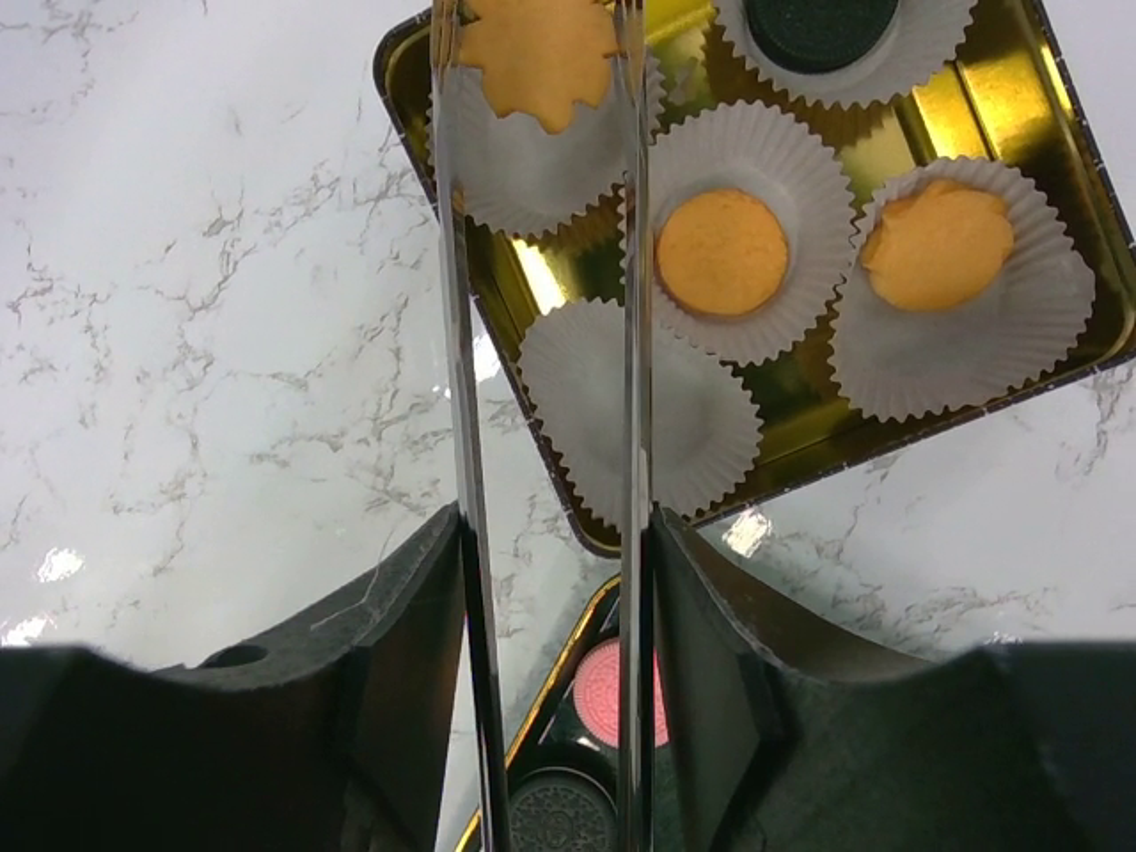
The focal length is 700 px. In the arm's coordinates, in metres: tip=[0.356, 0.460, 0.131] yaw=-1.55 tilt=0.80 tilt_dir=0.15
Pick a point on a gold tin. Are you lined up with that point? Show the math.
Gold tin: pixel (987, 110)
Going straight down, the gripper lands at: (588, 476)
Gap right in the picture ≈ 0.124 m
Gap up in the picture ≈ 0.113 m
Picture right, in the arm's axes = (cos(yaw), sin(yaw)) = (cos(-1.55), sin(-1.55)) = (0.021, -1.000)
Picture up, in the arm's axes = (-sin(yaw), cos(yaw)) = (1.000, 0.021)
Move = gap right * picture right + gap up * picture up = 0.124 * (0.021, -1.000) + 0.113 * (1.000, 0.021) = (0.116, -0.122) m
New position = tip + move = (0.356, 0.460) + (0.116, -0.122) = (0.472, 0.338) m
Length of the move = sqrt(0.116^2 + (-0.122)^2) = 0.168 m
Lined up (within 0.02 m)? 0.168 >= 0.02, so no
